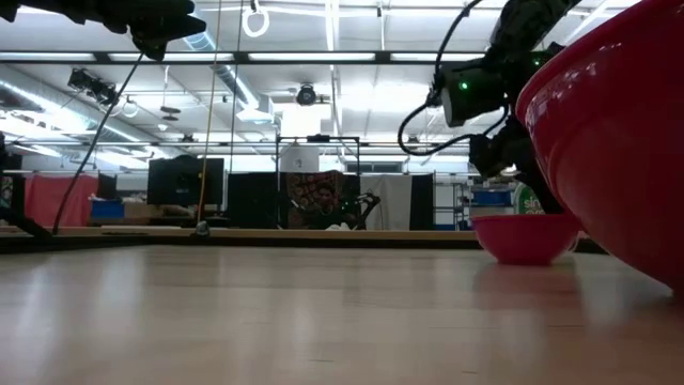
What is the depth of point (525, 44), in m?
0.412
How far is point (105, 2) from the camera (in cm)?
38.3
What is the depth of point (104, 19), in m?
0.387
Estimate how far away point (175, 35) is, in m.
0.421
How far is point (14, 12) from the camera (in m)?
0.391
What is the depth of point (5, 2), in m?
0.379
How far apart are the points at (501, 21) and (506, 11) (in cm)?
1.2
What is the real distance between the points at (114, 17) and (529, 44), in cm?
48.7
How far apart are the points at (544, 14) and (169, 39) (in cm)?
44.5
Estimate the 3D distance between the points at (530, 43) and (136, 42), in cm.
48.7
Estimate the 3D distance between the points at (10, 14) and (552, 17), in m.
0.608
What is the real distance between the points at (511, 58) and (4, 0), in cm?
58.6
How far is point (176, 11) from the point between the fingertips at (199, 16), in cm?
2.9
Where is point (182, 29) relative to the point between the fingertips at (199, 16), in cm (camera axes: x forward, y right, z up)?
1.8, -2.8, -0.6
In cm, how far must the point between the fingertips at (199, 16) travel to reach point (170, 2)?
3.6
